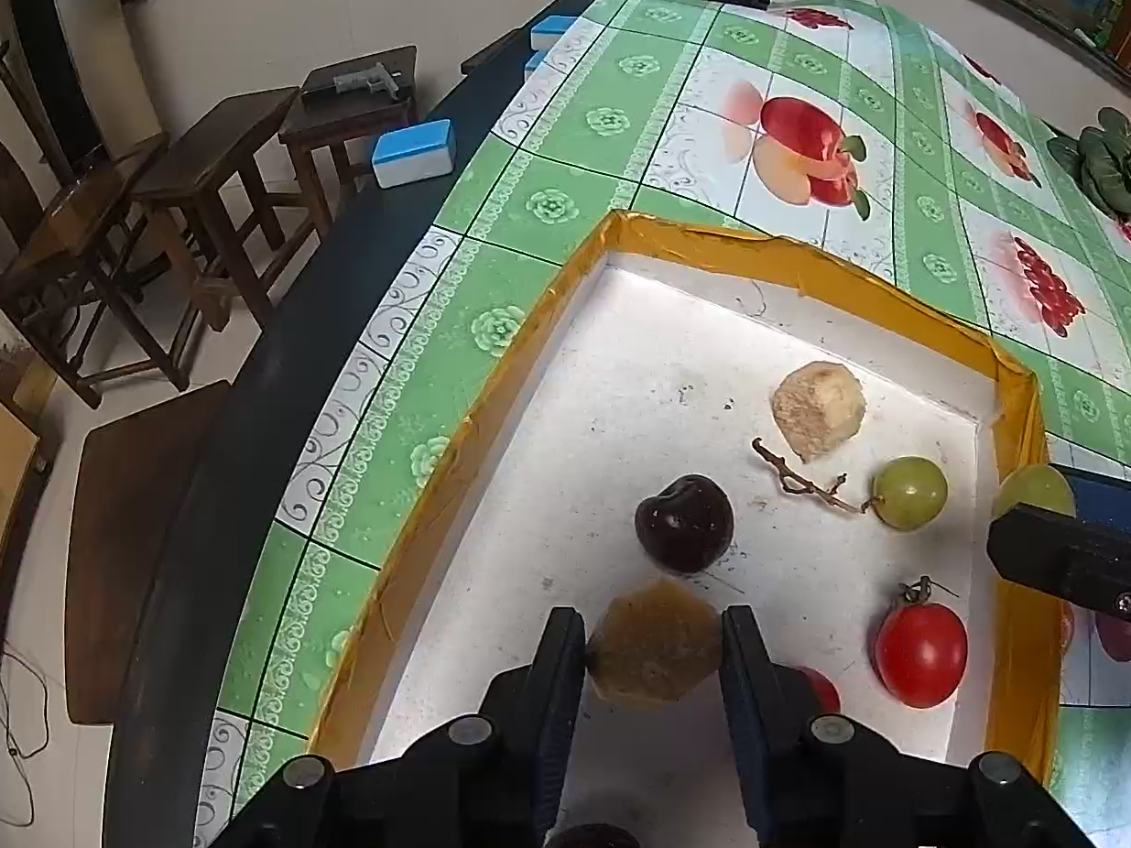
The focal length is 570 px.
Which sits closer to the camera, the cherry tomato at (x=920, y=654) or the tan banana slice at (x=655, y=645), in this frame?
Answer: the tan banana slice
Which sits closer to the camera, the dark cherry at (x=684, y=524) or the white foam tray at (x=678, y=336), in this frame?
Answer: the dark cherry
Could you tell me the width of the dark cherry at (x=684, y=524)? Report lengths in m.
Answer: 0.030 metres
